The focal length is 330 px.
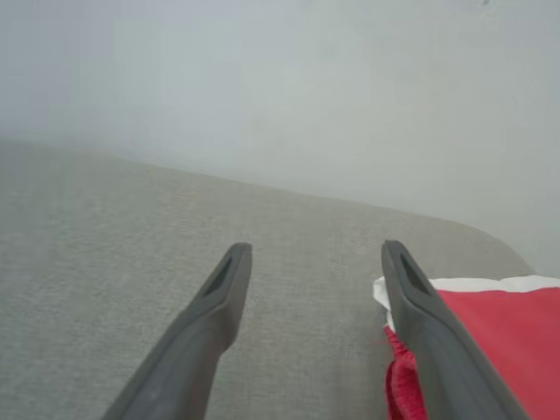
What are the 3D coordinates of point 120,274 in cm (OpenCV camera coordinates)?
(-9.8, 4.0, 21.6)

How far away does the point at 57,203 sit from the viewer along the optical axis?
276 mm

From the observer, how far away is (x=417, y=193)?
465mm

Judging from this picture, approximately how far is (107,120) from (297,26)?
11.52 inches

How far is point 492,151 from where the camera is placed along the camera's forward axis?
16.30 inches

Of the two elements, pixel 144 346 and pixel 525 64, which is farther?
pixel 525 64

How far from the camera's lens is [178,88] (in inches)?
18.13

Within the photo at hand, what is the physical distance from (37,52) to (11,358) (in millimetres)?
446

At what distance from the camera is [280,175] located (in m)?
0.495

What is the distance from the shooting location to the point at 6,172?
31.1 centimetres

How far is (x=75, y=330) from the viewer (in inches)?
7.11

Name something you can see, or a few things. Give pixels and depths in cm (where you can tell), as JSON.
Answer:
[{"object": "garment", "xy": [536, 357]}, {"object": "pale wall", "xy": [367, 77], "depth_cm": 40.5}]

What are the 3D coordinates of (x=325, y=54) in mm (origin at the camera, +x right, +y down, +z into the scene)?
(55, -184, 403)

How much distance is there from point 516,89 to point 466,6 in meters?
0.115

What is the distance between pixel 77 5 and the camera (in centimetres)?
43.3

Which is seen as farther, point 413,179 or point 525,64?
point 413,179

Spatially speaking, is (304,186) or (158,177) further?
(304,186)

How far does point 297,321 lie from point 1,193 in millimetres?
251
